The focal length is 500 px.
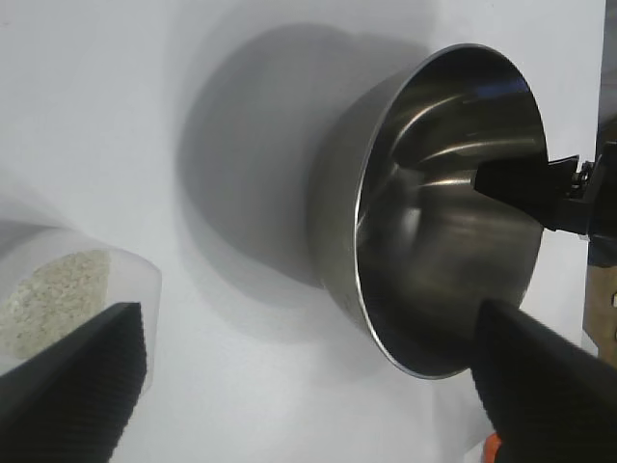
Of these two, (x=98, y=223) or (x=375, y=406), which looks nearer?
(x=98, y=223)

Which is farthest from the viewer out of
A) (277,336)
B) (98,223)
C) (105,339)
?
(277,336)

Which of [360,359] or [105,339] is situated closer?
[105,339]

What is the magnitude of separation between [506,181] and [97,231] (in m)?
0.255

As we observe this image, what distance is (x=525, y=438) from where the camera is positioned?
0.306 ft

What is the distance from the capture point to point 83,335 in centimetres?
10.0

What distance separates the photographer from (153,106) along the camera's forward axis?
0.260 m

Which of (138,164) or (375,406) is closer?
(138,164)

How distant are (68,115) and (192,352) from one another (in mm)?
150

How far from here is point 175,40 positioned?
264mm

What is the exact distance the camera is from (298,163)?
1.057 ft

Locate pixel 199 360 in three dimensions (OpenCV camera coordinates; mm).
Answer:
(-70, 86, 305)

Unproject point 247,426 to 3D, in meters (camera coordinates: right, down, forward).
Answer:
(-0.046, 0.141, 0.339)

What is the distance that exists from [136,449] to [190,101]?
0.656 feet

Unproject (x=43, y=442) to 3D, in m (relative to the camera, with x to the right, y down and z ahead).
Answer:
(-0.040, 0.033, 0.074)

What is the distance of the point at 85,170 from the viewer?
0.242 meters

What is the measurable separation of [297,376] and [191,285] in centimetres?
11.9

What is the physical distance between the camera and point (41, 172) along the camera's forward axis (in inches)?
9.10

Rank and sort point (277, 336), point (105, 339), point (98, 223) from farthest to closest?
point (277, 336) → point (98, 223) → point (105, 339)

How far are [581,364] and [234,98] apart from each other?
0.243 m

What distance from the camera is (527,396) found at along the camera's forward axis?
0.303ft

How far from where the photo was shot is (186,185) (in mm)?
280

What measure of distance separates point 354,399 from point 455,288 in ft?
0.423
